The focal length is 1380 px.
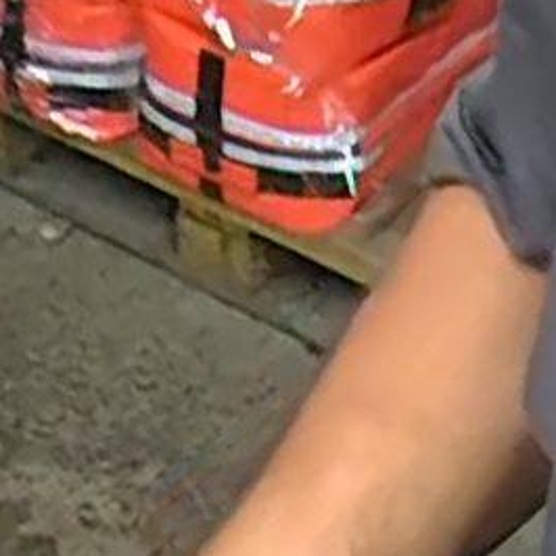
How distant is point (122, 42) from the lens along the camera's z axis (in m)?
1.707

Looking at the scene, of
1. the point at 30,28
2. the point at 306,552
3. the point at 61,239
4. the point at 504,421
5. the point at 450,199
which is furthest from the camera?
the point at 61,239

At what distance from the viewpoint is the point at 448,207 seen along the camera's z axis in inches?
17.97

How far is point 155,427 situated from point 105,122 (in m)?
0.389

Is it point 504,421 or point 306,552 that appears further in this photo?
point 504,421

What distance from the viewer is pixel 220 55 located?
1497 mm

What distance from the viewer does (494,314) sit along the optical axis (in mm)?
412

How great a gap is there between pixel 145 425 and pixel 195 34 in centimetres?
46.0

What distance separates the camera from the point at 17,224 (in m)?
1.893

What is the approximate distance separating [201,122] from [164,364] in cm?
30.4

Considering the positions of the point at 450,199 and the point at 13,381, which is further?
the point at 13,381

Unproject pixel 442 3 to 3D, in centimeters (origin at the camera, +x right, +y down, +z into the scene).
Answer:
(18.9, -31.6, 158.3)

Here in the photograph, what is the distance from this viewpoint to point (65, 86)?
5.609 ft

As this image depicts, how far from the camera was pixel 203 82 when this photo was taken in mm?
1555

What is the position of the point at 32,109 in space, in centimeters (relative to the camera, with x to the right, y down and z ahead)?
(-31.4, -21.5, 173.8)

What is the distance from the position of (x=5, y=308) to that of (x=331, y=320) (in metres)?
0.419

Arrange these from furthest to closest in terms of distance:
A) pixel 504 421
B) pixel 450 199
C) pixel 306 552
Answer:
pixel 450 199
pixel 504 421
pixel 306 552

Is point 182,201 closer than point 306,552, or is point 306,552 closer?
point 306,552

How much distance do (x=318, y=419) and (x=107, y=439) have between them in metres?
1.234

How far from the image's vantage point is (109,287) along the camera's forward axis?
1785mm

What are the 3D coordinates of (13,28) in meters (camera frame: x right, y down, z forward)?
(-0.333, -0.314, 1.701)

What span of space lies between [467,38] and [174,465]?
61.7cm

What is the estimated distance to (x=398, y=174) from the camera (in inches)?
63.76
